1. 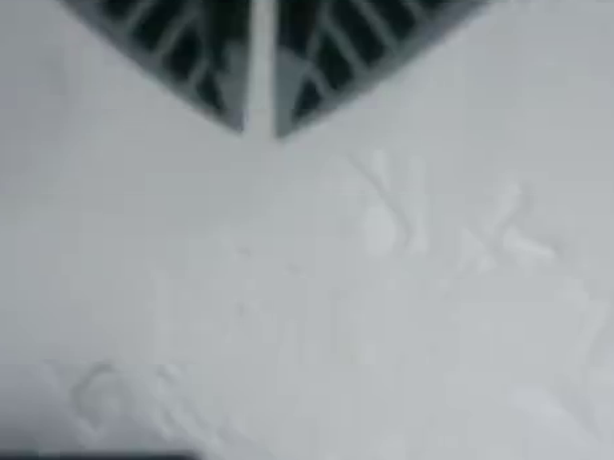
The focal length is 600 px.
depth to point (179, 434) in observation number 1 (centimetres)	15.5
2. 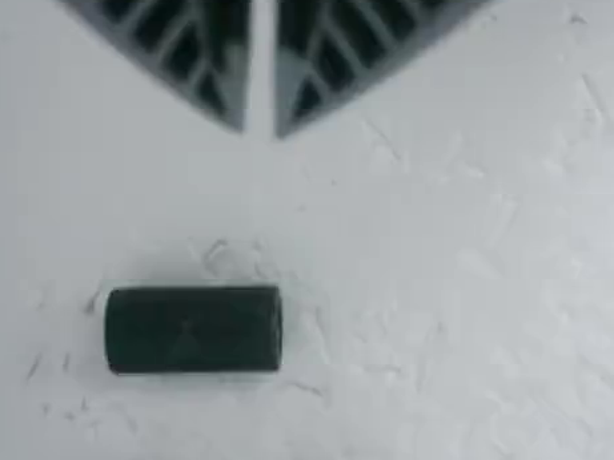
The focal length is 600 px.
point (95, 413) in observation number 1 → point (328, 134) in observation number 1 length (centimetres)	9.5
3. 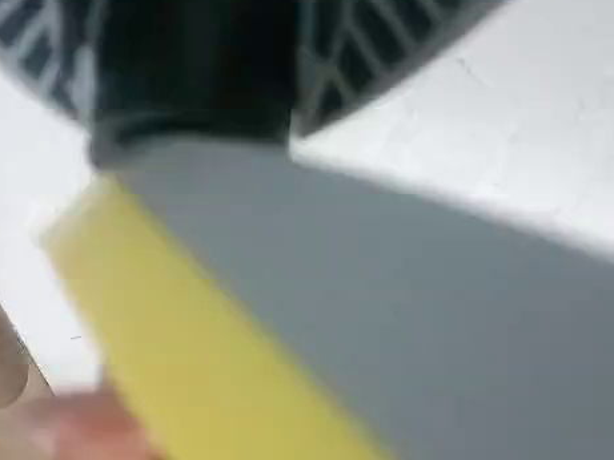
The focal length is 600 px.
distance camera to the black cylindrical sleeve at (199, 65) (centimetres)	7.0
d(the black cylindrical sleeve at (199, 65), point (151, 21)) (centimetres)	0.8
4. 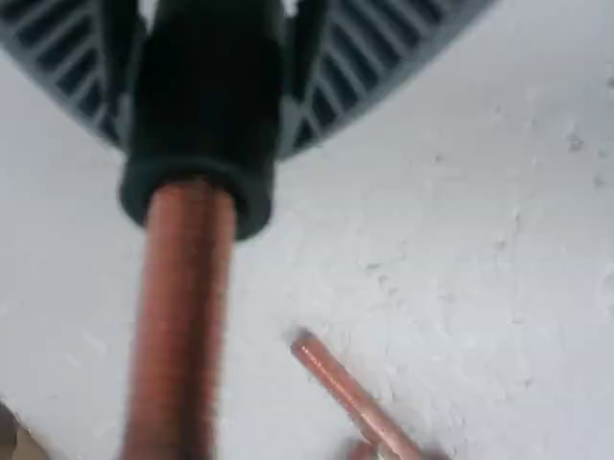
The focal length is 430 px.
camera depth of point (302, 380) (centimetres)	21.3
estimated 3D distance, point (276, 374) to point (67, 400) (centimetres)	9.7
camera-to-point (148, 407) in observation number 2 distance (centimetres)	25.4
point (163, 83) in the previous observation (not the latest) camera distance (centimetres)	7.1
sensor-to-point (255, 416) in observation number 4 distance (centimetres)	21.1
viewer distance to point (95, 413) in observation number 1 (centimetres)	15.7
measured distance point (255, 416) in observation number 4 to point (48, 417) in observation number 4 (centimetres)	9.4
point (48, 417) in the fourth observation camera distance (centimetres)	19.8
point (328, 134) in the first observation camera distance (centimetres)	16.8
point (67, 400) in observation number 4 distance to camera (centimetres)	20.1
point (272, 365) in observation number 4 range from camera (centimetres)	21.4
